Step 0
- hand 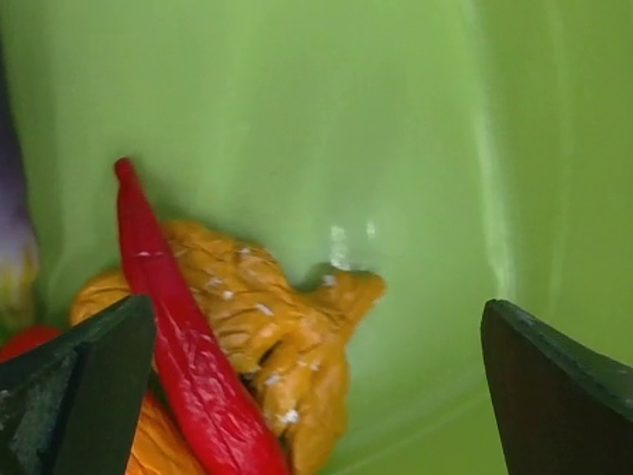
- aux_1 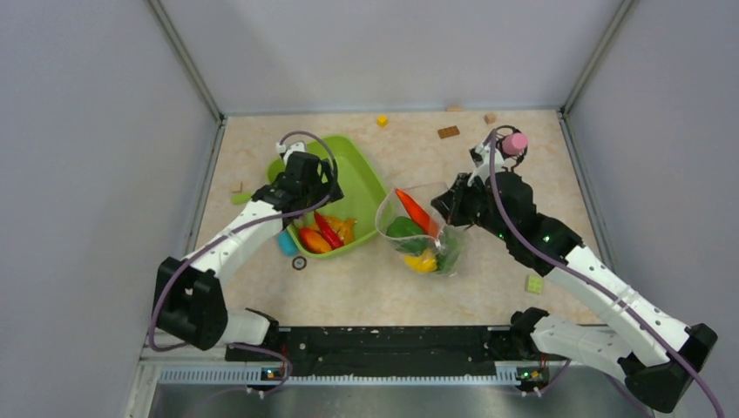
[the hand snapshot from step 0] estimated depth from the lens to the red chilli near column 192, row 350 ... 219 millimetres.
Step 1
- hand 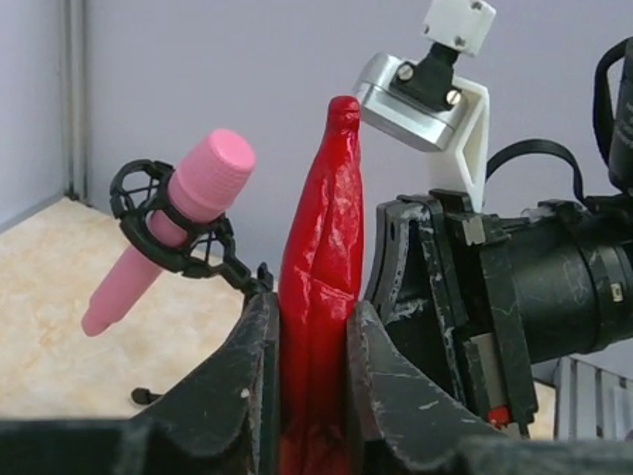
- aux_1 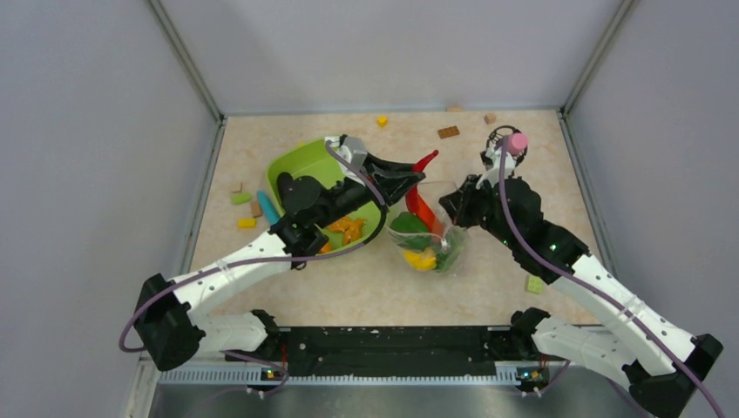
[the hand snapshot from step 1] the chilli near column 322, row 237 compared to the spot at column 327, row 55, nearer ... The chilli near column 322, row 237.
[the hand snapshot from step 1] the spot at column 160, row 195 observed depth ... 419 millimetres.
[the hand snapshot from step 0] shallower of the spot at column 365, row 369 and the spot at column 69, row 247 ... The spot at column 69, row 247.
